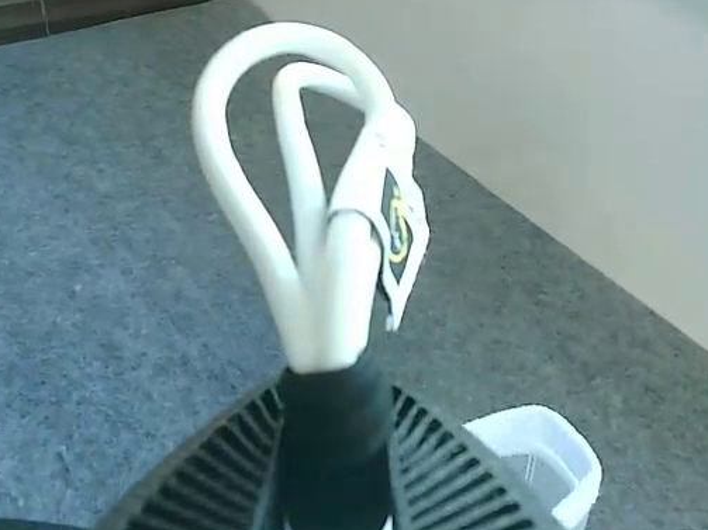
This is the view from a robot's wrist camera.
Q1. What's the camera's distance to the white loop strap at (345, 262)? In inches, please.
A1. Looks like 4.0 in.

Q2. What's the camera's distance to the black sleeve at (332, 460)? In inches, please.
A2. Looks like 4.0 in.

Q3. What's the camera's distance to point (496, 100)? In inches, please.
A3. Looks like 20.3 in.

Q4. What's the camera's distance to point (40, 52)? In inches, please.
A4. Looks like 23.9 in.

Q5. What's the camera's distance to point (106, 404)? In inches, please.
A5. Looks like 15.0 in.

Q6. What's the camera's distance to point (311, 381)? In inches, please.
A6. Looks like 4.0 in.

